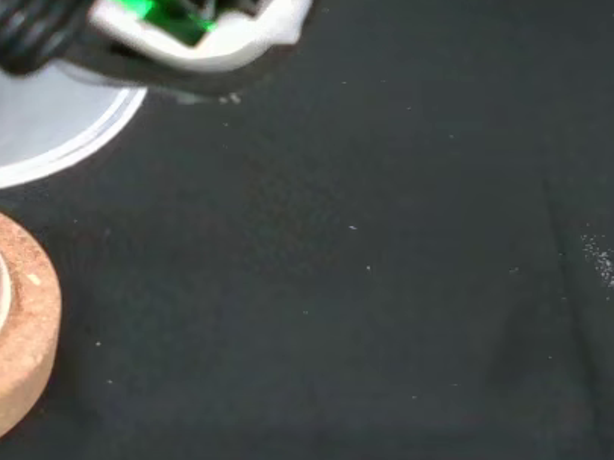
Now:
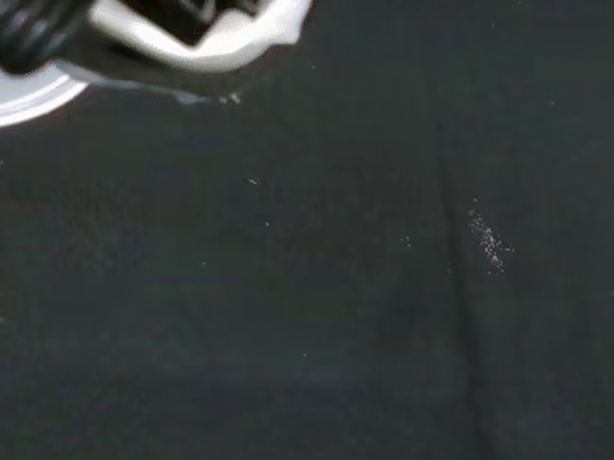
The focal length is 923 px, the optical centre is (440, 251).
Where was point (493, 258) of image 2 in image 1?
[611, 283]
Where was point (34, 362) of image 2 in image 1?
[142, 422]
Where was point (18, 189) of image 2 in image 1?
[124, 255]
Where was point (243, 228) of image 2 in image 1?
[343, 274]
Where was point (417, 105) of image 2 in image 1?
[519, 134]
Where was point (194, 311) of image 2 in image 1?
[298, 361]
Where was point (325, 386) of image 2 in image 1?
[436, 429]
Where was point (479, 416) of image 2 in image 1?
[606, 452]
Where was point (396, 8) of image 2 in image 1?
[491, 39]
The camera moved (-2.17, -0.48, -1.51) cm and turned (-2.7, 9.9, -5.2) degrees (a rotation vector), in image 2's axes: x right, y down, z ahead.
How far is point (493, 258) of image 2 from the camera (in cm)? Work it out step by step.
Match in image 1: (611, 283)
Lens distortion: small
Corrected for the turn = (611, 283) rotated by (2.7, -9.9, 5.2) degrees = (448, 247)
Shift in x = 448 - 493 = -45 px
Pixels from centre = 448 - 440 = 8 px
Depth = (focal length × move right - pixels from centre × move ahead) / shift = (923 × (-2.17) - 8 × (-1.51)) / (-45) = (-2002.91 - (-12.08)) / (-45) = -1990.83 / (-45) = 44.2 cm
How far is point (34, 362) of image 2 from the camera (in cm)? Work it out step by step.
Match in image 1: (142, 422)
Lens distortion: small
Corrected for the turn = (142, 422) rotated by (2.7, -9.9, 5.2) degrees = (-57, 352)
Shift in x = -57 - 34 = -91 px
Pixels from centre = -57 - 440 = -497 px
Depth = (focal length × move right - pixels from centre × move ahead) / shift = (923 × (-2.17) - (-497) × (-1.51)) / (-91) = (-2002.91 - 750.47) / (-91) = -2753.38 / (-91) = 30.3 cm
